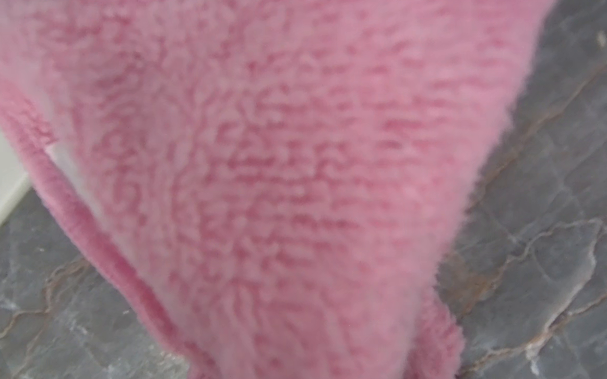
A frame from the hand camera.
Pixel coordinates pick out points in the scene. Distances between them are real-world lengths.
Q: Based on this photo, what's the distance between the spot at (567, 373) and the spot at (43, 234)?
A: 15 cm
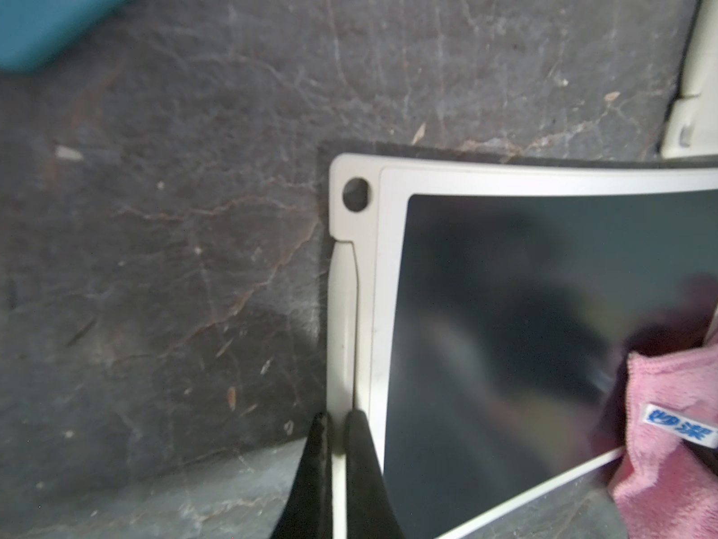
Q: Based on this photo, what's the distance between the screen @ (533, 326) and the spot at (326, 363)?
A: 8 cm
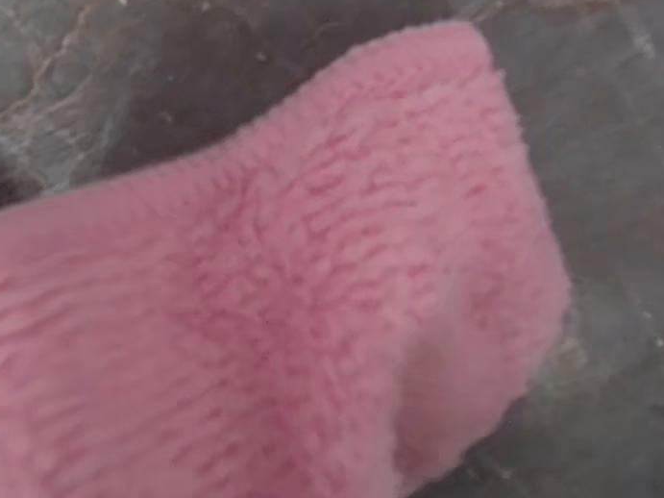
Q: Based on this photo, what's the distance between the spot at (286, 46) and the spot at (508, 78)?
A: 3 cm
